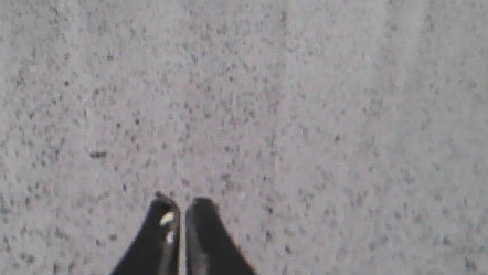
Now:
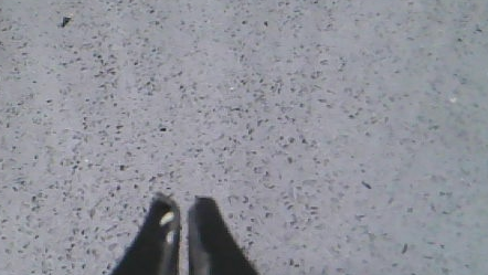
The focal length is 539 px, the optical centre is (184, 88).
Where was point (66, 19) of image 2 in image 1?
out of view
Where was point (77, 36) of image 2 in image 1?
out of view
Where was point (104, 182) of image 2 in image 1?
[50, 96]
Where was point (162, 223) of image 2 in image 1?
on the gripper
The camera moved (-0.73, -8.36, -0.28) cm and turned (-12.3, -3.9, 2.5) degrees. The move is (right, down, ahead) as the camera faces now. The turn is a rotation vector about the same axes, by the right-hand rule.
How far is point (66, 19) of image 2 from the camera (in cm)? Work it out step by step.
In image 1: out of view, so can't triangulate
Estimated depth ≈ 30.4 cm
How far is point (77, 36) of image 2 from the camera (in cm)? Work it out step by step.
In image 1: out of view, so can't triangulate
Estimated depth ≈ 29.4 cm
